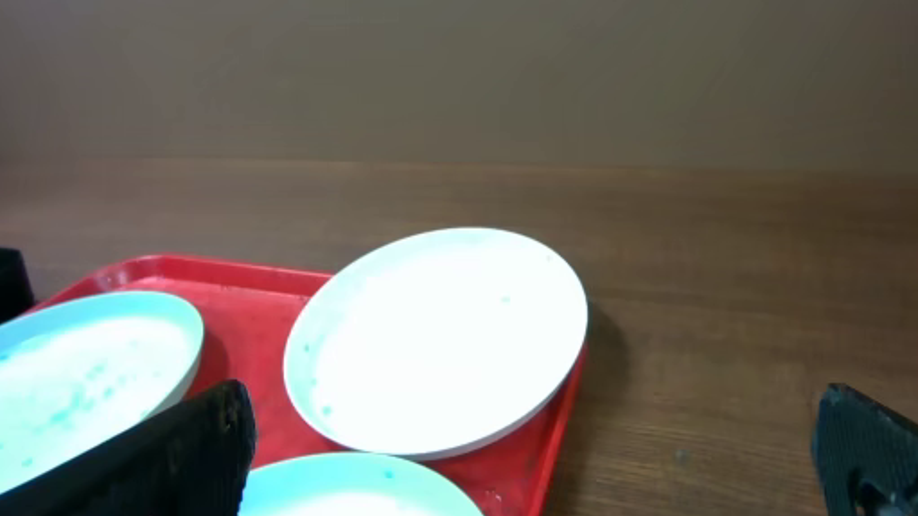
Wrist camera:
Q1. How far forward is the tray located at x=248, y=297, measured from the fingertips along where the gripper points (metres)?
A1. Close to 0.299m.

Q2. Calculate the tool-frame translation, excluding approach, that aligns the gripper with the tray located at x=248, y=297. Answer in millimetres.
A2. Shift 221mm left and 185mm down.

